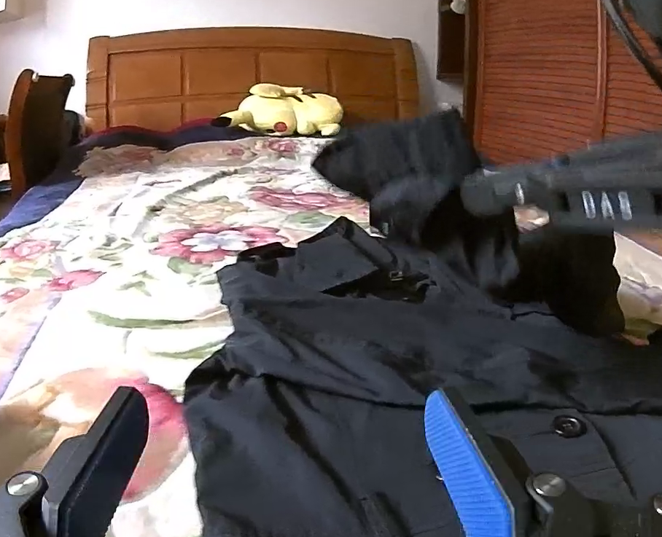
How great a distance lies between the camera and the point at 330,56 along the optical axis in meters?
1.752

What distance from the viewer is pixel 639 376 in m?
0.311

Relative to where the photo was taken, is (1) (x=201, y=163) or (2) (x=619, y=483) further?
(1) (x=201, y=163)

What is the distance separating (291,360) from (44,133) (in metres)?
1.192

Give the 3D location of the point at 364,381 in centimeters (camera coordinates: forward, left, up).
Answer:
(33.1, -2.6, -8.4)

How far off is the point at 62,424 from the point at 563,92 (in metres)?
1.440

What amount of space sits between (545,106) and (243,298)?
1.288 m

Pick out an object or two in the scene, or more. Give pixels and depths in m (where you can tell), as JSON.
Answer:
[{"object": "yellow plush toy", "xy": [290, 112], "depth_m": 1.555}, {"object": "large black coat", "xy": [370, 447], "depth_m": 0.273}, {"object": "wooden headboard", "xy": [246, 72], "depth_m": 1.667}, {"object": "wooden wardrobe", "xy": [625, 46]}, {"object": "floral bedspread", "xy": [122, 258], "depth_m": 0.580}]

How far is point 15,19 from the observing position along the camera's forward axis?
133.7cm

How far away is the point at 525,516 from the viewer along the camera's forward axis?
0.223ft

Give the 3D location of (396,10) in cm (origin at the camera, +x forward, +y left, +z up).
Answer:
(181.4, -32.2, 117.4)

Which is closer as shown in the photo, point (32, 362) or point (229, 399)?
point (229, 399)

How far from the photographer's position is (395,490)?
237 millimetres

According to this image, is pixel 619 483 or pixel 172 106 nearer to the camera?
pixel 619 483

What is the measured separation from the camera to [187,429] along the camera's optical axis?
282 millimetres

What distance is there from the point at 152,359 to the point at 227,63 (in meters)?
1.581

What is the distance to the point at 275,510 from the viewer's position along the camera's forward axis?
0.726 ft

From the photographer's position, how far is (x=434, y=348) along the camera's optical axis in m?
0.387
